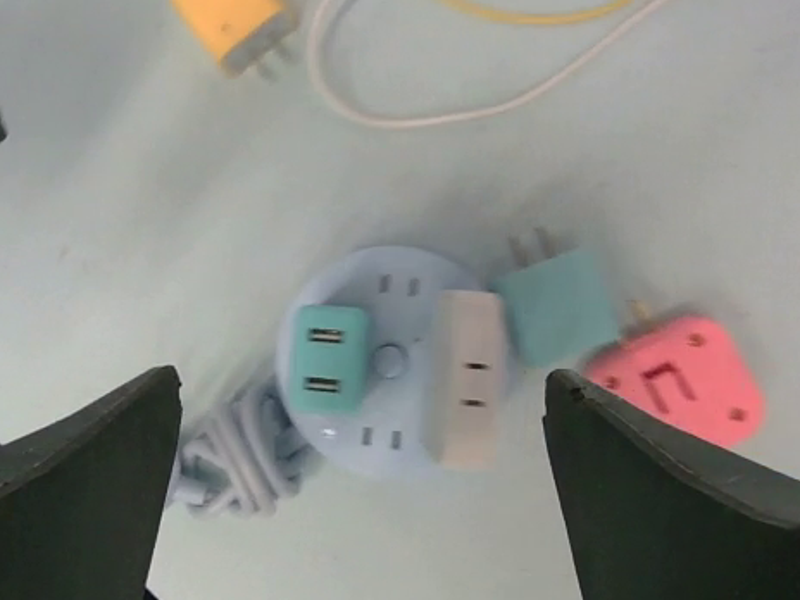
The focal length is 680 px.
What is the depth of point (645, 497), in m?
0.094
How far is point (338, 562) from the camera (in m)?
0.320
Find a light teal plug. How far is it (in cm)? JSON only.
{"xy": [330, 352], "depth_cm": 24.7}
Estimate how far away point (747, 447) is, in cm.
29.8
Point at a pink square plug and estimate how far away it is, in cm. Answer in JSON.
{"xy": [681, 369], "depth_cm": 28.8}
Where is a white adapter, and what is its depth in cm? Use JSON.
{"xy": [468, 335], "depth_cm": 23.1}
